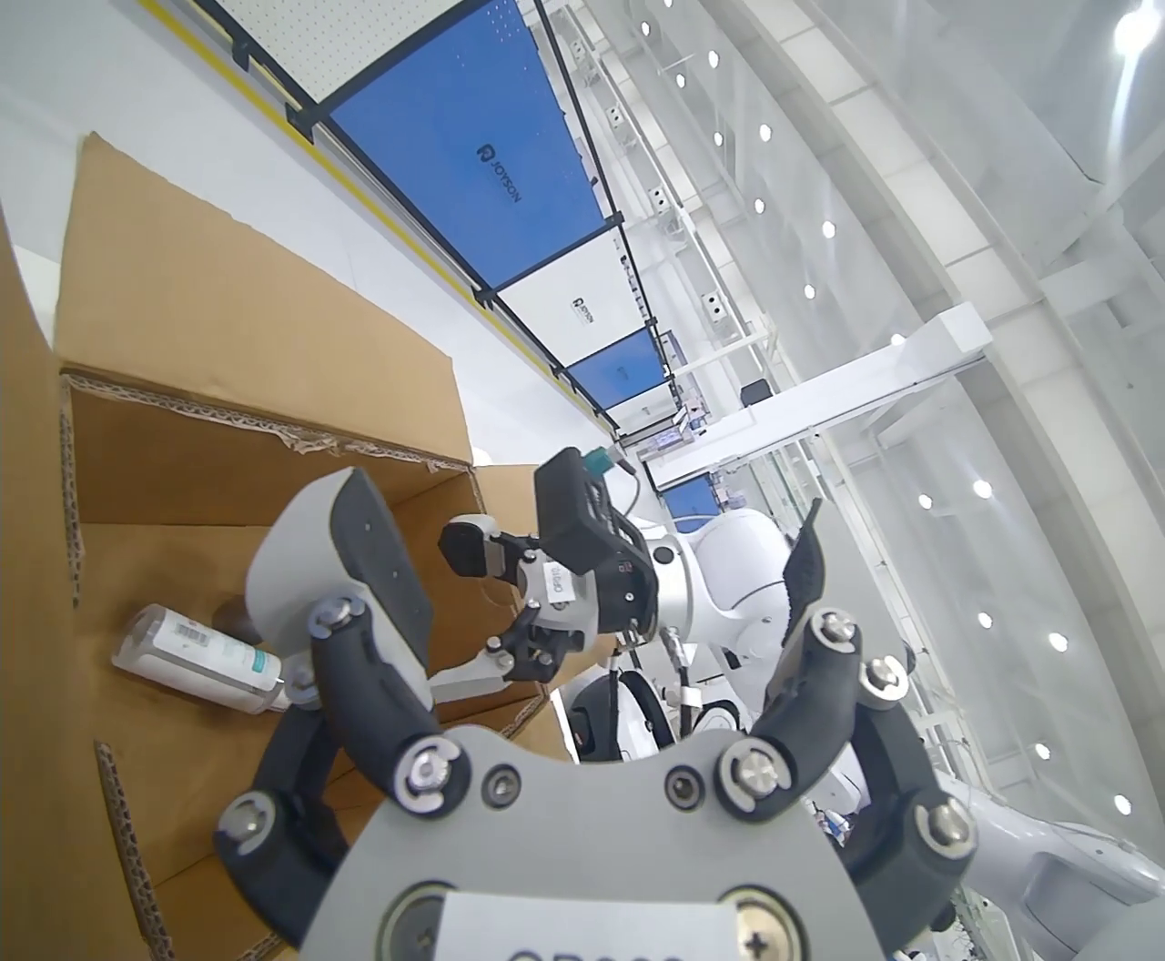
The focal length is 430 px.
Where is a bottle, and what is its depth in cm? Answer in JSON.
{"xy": [167, 649], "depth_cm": 24.1}
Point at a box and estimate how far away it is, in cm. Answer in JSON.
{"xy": [212, 375], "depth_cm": 20.8}
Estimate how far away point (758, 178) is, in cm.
621.5
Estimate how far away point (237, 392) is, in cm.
21.9
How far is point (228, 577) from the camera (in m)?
0.32
